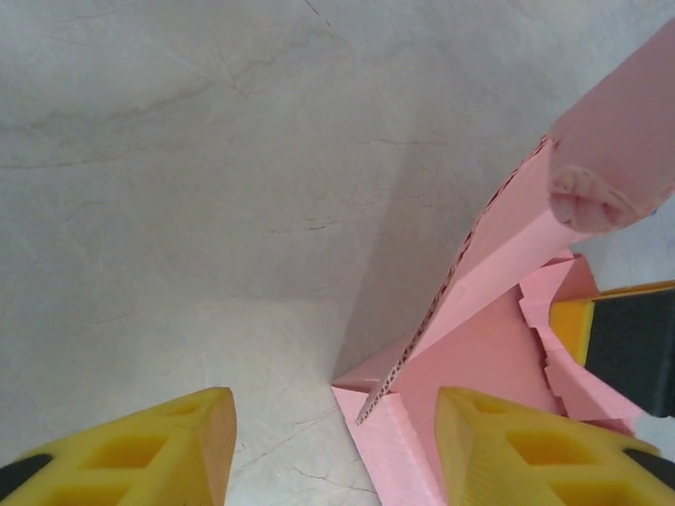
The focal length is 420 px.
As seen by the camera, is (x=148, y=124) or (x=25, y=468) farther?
(x=148, y=124)

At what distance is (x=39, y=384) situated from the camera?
12.9cm

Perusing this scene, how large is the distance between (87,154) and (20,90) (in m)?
0.028

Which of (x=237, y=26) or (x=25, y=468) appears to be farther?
(x=237, y=26)

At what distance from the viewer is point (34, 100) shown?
0.140 metres

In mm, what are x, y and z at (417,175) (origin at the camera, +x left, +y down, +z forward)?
(-47, -44, 230)

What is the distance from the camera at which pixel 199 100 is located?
0.171 metres

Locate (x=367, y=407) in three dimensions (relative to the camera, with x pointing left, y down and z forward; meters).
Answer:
(-0.014, 0.059, 0.158)

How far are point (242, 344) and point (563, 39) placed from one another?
365 millimetres

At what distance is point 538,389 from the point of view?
0.254 metres

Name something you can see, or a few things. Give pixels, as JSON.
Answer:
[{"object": "slanted raised wall", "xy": [475, 273]}]

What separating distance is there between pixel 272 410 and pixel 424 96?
19.1 cm

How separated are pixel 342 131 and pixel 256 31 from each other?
60mm

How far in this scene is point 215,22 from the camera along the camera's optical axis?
180 millimetres

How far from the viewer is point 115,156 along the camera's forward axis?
0.494 feet

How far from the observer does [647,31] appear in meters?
0.445

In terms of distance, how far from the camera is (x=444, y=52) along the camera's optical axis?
25.9cm

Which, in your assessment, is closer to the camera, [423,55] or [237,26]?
[237,26]
